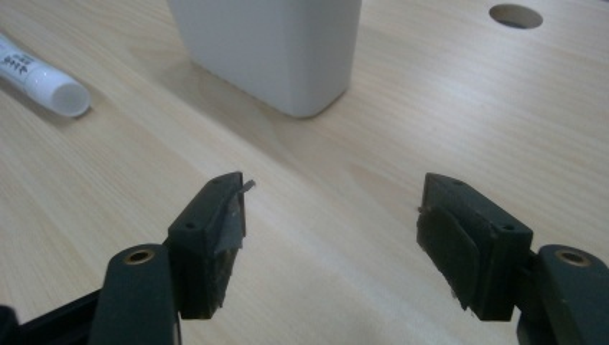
<question>Depth to the point at (190, 81), please.</question>
<answer>about 26.4 centimetres</answer>
<question>For this image, determine the depth of the point at (190, 45).</question>
<answer>about 26.0 centimetres</answer>
<question>From the camera, how far is the point at (401, 252)?</question>
<answer>about 17.6 centimetres</answer>
<question>the depth at the point at (543, 26)?</question>
<answer>about 30.2 centimetres</answer>
<question>Tell me the distance from the camera to the point at (336, 75).</question>
<answer>about 22.1 centimetres</answer>
<question>What distance is the point at (308, 151) from the camera at?</question>
<answer>about 21.8 centimetres</answer>
